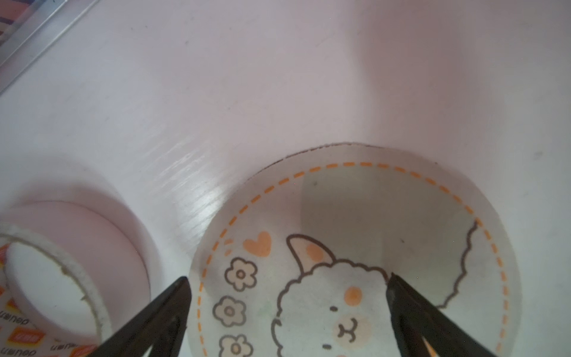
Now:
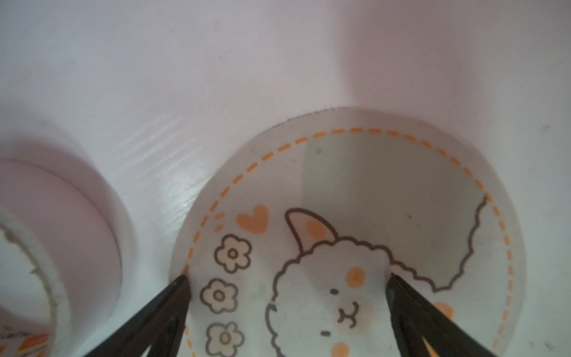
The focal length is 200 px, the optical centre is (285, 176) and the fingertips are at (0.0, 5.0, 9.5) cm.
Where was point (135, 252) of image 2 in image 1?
[159, 273]
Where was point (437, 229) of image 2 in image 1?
[429, 252]
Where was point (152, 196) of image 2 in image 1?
[171, 225]
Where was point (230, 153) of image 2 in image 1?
[236, 187]
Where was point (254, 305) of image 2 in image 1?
[261, 320]
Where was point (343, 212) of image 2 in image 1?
[340, 237]
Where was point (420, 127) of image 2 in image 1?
[409, 160]
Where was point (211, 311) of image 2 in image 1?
[222, 325]
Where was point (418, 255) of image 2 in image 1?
[412, 275]
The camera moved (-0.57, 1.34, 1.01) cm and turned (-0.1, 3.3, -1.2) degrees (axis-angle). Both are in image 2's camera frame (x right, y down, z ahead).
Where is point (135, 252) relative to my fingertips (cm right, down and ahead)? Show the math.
Match in image 1: (159, 273)
Lens distortion: small, but non-square pixels can throw off triangulation
Depth ≈ 9.2 cm
Right of the camera ≈ -6.9 cm
Down from the camera ≈ 3.3 cm
Offset = (right, down, depth) - fingertips = (-6.9, 3.3, 9.2) - (0.0, 5.0, 9.5) = (-6.9, -1.7, -0.3) cm
Between the fingers? no
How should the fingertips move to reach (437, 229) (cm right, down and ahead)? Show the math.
Match in image 1: (429, 252)
Lens distortion: small
With the camera's turn undone = (429, 252) rotated by (0.1, -3.3, 1.2) degrees = (411, 251)
Shift in x = 411 - 437 = -26 px
Pixels from centre = 411 - 285 = 126 px
Depth = (focal length * move right - pixels from centre * move ahead) / shift = (200 * (-0.57) - 126 * 1.01) / (-26) = (-114 - 127.26) / (-26) = -241.26 / (-26) = 9.3 cm
Right of the camera ≈ 7.1 cm
Down from the camera ≈ 2.3 cm
Offset = (right, down, depth) - fingertips = (7.1, 2.3, 9.3) - (0.0, 5.0, 9.5) = (7.1, -2.7, -0.2) cm
Between the fingers? no
